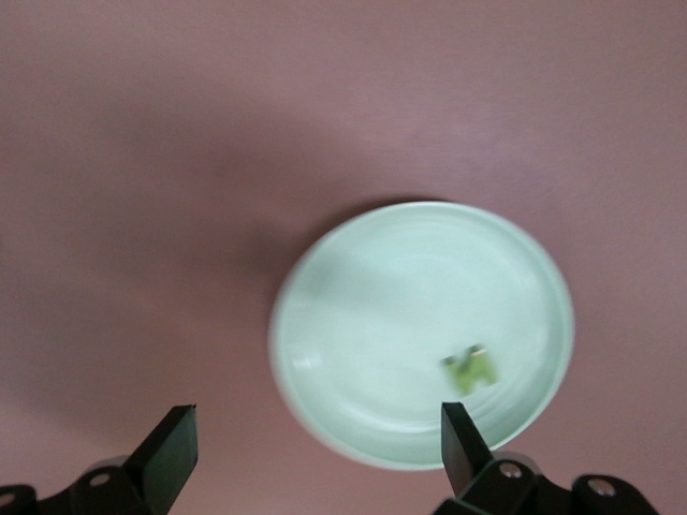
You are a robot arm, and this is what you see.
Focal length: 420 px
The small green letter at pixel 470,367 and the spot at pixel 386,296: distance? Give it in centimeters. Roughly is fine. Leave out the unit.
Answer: 8
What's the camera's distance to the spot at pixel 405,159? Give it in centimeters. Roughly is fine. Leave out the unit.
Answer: 27
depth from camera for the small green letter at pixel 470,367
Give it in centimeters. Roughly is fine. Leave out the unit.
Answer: 30
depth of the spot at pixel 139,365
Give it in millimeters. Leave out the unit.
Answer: 313
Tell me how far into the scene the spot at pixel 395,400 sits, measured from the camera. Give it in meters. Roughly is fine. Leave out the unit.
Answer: 0.31
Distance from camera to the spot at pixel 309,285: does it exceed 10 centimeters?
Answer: yes
